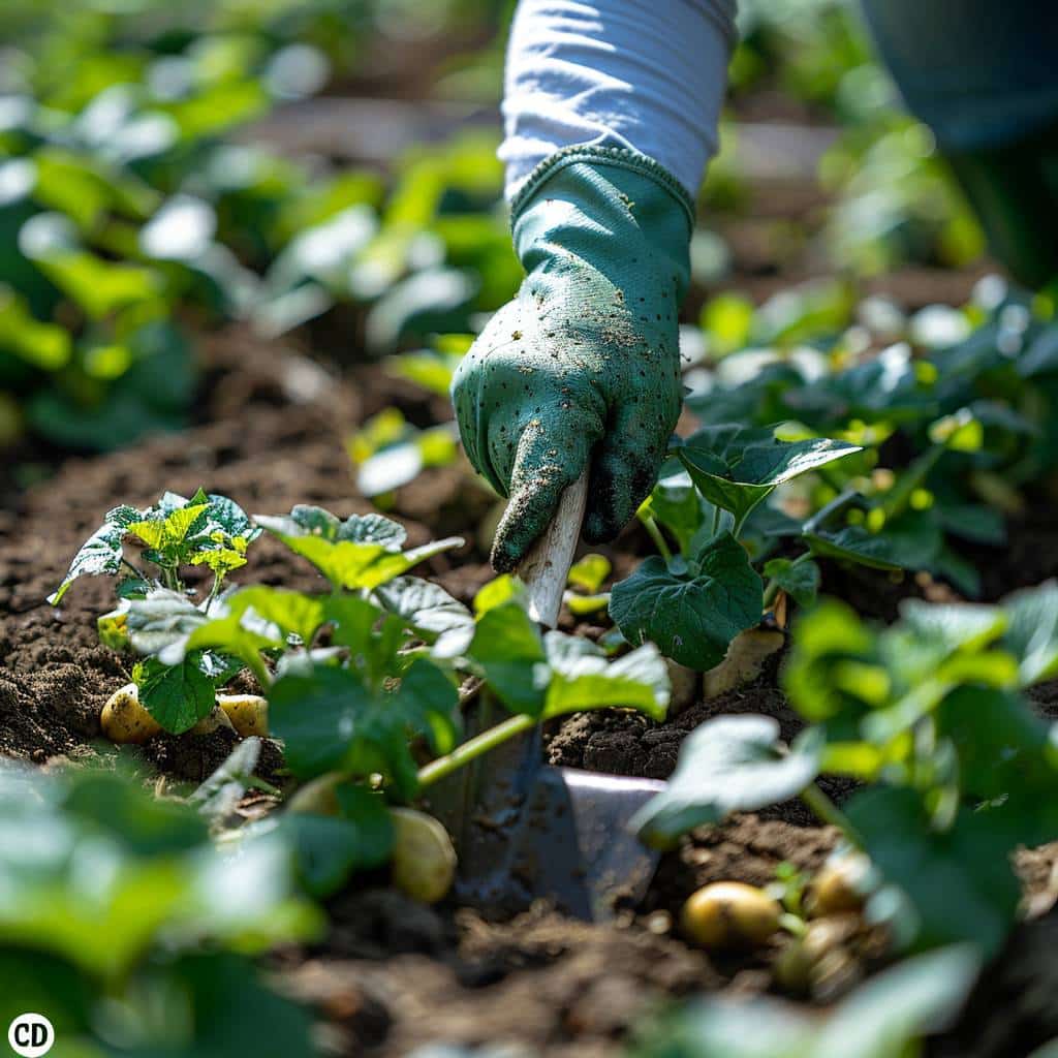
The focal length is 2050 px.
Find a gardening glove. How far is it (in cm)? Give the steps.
Location: (582, 346)
Edge pixels: (512, 568), (623, 149)
Span in the image = √((623 − 512)² + (568 − 149)²) = 433 px
True span ≈ 21.9 cm
Depth = focal length × true span ÷ span in the image = 2050 × 21.9 ÷ 433 = 103.7 cm
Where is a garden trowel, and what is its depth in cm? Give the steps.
Location: (541, 800)
Edge pixels: (545, 898), (567, 489)
Span in the image = √((567 − 545)² + (898 − 489)²) = 410 px
True span ≈ 18.4 cm
Depth = focal length × true span ÷ span in the image = 2050 × 18.4 ÷ 410 = 92.0 cm
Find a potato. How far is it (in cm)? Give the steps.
Location: (730, 915)
Edge pixels: (680, 916), (781, 914)
Span in the image = √((781 − 680)² + (916 − 914)²) = 101 px
True span ≈ 4.2 cm
Depth = focal length × true span ÷ span in the image = 2050 × 4.2 ÷ 101 = 85.2 cm
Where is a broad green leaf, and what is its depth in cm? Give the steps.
Location: (350, 545)
Edge pixels: (255, 520), (460, 545)
Span in the image = √((460 − 255)² + (545 − 520)²) = 207 px
True span ≈ 9.1 cm
Depth = focal length × true span ÷ span in the image = 2050 × 9.1 ÷ 207 = 90.1 cm
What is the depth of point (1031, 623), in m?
0.805
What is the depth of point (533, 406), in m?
1.000
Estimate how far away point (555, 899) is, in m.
0.897
